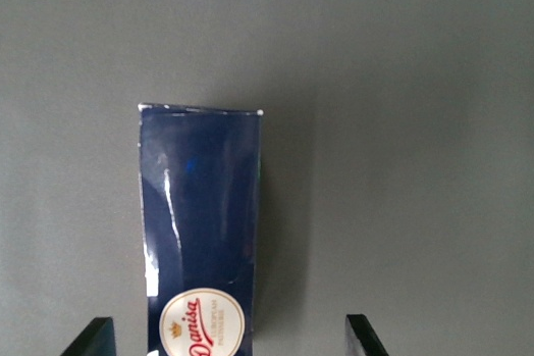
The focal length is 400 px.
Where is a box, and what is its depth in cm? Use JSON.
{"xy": [200, 235], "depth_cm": 13.4}
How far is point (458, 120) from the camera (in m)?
0.260
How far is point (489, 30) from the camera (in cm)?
25.0
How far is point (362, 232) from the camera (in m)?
0.269
